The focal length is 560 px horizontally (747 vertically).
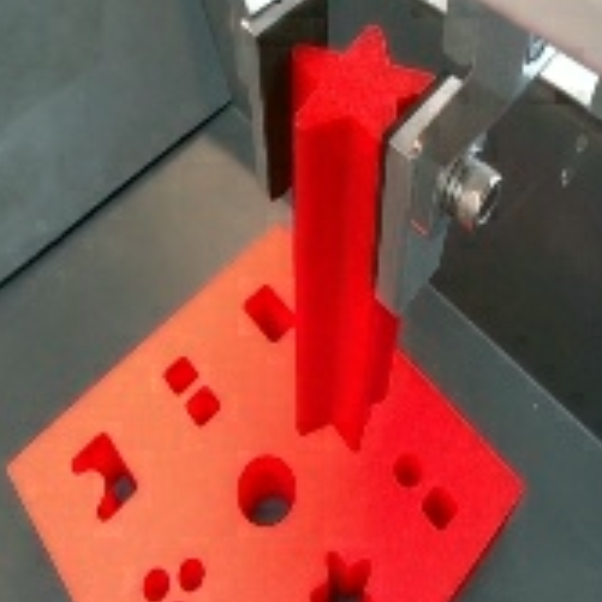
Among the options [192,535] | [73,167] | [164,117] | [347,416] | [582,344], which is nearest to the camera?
[347,416]

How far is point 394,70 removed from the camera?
129 mm

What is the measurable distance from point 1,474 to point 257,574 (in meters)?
0.20

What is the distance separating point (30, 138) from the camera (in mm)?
460

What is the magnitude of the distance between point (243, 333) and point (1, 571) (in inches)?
7.70

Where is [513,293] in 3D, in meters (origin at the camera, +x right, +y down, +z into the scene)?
(0.153, -0.004, 0.400)

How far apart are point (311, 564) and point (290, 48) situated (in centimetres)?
24.1

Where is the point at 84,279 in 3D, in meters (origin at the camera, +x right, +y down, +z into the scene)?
(-0.181, -0.013, 0.476)

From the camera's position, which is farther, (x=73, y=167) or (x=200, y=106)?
(x=200, y=106)

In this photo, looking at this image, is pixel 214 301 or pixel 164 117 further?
pixel 164 117

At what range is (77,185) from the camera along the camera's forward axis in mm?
494

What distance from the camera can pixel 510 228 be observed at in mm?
374

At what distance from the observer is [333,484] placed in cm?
33.7

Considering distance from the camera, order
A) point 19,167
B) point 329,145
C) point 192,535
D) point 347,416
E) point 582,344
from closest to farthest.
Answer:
point 329,145 < point 347,416 < point 192,535 < point 582,344 < point 19,167

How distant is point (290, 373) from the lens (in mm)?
374

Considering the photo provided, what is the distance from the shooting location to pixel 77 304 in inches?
18.25

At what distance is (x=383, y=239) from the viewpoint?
123mm

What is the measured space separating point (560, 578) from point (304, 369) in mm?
283

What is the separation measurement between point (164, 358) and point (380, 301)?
0.27 m

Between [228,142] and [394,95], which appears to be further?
[228,142]

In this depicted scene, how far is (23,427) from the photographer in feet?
1.35

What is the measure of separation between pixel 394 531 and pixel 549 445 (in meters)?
0.15

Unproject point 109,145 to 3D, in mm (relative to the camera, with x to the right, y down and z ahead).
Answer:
(-169, -103, 507)
